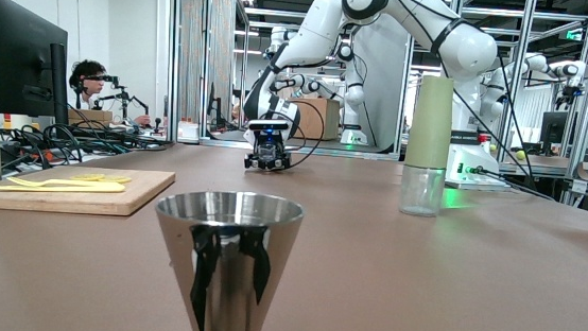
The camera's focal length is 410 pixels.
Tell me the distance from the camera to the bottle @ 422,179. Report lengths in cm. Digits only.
69.7
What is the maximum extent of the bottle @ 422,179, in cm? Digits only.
22.9
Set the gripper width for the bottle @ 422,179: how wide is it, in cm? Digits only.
6.7
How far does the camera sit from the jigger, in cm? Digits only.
11.5
